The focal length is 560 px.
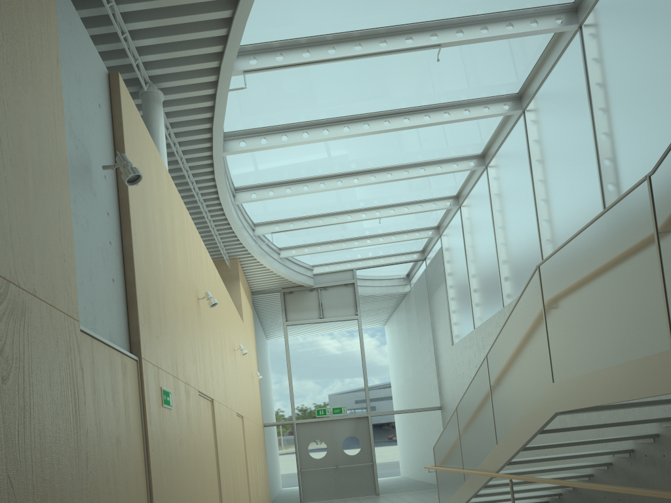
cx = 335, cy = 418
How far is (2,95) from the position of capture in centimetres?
222

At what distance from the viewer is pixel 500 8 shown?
6.31 metres

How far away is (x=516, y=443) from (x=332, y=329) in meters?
9.81

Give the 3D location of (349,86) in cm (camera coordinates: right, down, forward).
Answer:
(18, -433, 726)

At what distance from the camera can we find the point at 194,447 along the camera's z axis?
532cm

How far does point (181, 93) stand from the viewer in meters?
6.07

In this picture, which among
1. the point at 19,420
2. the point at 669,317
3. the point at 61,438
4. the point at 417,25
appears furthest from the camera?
the point at 417,25

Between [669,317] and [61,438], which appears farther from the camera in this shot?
[669,317]

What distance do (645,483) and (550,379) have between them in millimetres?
2355

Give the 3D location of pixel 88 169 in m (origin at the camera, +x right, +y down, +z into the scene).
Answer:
(-1.49, -1.49, 3.35)

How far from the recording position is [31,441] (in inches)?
86.0

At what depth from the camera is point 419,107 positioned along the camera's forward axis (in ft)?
26.4

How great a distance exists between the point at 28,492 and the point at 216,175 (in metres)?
6.92

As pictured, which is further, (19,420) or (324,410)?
(324,410)

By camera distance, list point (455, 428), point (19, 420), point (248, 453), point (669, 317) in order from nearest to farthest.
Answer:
1. point (19, 420)
2. point (669, 317)
3. point (455, 428)
4. point (248, 453)

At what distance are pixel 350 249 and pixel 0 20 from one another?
1208 centimetres

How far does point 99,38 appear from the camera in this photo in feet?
16.9

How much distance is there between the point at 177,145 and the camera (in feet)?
23.2

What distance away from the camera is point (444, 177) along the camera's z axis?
1058 centimetres

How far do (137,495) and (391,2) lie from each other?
228 inches

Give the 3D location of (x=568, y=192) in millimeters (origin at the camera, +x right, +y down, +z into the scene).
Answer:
(3001, -2902, 7171)

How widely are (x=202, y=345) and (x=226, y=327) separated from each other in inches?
96.5

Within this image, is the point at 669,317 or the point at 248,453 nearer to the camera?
the point at 669,317
